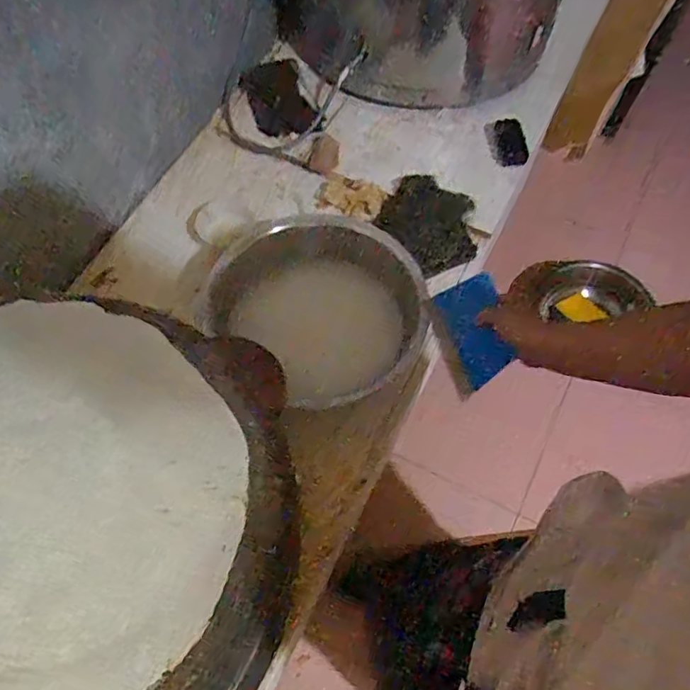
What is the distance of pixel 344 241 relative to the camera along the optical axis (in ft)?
2.967

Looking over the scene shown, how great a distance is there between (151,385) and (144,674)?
276 mm

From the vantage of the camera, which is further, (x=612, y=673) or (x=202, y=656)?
(x=202, y=656)

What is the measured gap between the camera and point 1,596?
47.0cm

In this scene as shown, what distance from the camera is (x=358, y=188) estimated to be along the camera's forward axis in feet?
3.551

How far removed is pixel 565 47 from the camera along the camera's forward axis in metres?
1.130

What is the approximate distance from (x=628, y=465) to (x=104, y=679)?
1.218 meters

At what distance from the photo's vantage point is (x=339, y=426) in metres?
0.861

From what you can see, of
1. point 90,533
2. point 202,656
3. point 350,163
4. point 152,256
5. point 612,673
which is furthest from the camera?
point 350,163

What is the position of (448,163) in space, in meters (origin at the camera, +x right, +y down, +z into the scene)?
(0.210, -0.365, 1.197)

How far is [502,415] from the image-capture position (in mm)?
1335

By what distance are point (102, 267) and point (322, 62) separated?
622 mm

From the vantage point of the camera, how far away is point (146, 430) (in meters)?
0.555

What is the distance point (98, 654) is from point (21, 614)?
8.1cm

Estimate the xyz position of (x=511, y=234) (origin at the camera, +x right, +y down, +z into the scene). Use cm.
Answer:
(31.6, -20.5, 110.0)

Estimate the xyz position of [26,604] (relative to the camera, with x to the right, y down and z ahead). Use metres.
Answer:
(-0.288, 0.234, 0.468)

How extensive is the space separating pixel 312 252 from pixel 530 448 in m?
0.778

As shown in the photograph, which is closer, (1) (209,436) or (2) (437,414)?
(1) (209,436)

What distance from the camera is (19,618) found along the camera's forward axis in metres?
0.462

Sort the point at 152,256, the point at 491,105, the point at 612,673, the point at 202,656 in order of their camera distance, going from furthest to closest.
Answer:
1. the point at 491,105
2. the point at 152,256
3. the point at 202,656
4. the point at 612,673

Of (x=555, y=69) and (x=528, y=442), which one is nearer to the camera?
(x=555, y=69)

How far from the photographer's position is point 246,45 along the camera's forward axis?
1.208m

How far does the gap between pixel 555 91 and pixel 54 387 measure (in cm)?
119.1
